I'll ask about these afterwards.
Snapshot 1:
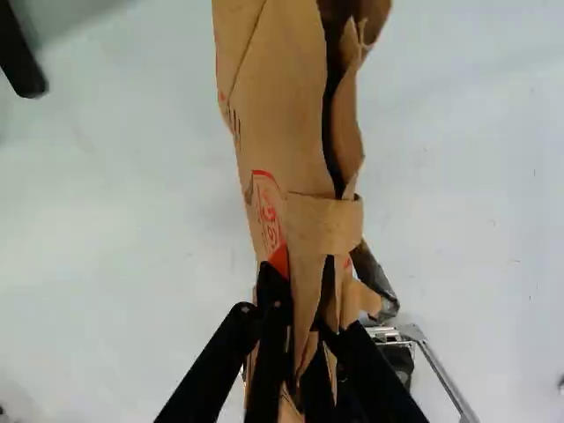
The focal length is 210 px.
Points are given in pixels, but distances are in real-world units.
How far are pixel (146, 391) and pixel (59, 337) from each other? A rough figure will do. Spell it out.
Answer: thirty-eight centimetres
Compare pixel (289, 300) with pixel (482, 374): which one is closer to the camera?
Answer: pixel (289, 300)
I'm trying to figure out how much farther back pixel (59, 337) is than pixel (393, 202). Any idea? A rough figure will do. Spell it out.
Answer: eighteen centimetres
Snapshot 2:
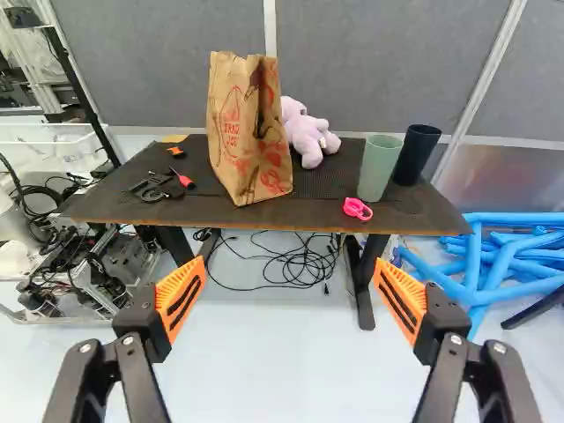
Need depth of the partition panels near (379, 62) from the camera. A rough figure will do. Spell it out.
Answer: eighty-one centimetres
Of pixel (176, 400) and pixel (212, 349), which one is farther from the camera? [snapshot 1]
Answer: pixel (212, 349)
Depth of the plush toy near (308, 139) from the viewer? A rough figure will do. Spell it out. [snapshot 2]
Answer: seventy-three centimetres
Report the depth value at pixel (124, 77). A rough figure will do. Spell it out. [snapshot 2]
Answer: ninety-three centimetres
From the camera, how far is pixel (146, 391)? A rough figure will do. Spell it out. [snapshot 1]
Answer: eighty-two centimetres
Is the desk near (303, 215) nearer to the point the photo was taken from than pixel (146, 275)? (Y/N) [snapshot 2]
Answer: Y
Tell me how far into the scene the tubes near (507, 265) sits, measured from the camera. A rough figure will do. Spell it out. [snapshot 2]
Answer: one hundred two centimetres
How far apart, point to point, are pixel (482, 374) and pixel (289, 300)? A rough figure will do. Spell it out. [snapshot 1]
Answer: one hundred seven centimetres
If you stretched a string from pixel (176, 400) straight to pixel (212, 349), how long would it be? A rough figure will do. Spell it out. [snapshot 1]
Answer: two centimetres
